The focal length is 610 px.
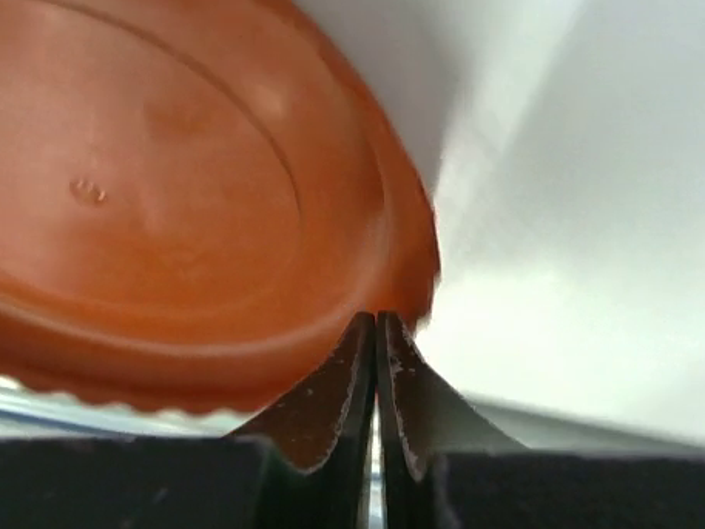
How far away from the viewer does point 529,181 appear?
0.425 ft

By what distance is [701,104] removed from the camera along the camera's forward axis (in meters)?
0.106

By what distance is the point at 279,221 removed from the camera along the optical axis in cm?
14.6

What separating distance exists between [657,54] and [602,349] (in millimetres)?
106

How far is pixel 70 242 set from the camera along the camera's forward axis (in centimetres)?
15.9

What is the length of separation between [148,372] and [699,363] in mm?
171

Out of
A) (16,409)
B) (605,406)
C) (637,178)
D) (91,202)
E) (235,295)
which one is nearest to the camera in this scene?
(637,178)

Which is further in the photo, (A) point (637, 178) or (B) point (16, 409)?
(B) point (16, 409)

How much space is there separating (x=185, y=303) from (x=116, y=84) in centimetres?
6.9

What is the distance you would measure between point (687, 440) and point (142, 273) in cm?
20.6

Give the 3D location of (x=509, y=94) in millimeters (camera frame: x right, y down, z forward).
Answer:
(30, -32, 111)

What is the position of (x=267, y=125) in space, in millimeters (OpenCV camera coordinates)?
(-17, -29, 125)

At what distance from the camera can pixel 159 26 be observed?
0.366ft

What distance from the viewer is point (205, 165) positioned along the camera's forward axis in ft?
0.444

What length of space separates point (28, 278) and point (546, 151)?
141 mm

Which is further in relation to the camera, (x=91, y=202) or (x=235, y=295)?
(x=235, y=295)

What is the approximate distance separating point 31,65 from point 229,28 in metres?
0.042

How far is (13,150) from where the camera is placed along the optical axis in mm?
138

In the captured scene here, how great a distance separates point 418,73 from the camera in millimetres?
110

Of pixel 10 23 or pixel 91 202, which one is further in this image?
pixel 91 202

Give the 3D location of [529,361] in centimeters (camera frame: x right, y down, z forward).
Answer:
(5.7, 3.1, 19.3)

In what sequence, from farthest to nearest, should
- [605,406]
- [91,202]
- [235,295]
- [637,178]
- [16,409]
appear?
1. [16,409]
2. [605,406]
3. [235,295]
4. [91,202]
5. [637,178]

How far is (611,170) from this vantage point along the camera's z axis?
4.83 inches
